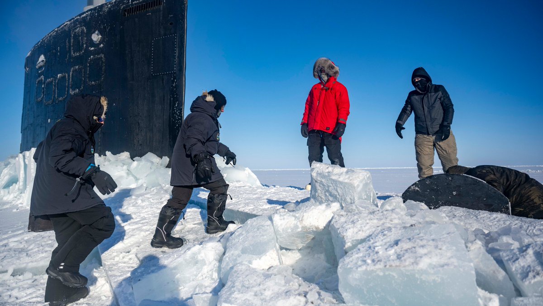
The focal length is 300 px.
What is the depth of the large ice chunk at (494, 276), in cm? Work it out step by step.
Endpoints: (466, 244), (512, 298)
Actual size ≈ 32.2 cm
Size in pixels = √((512 - 466)² + (298 - 244)²) = 71 px
Depth = focal length · actual size / size in pixels = 300 · 32.2 / 71 = 136.1 cm
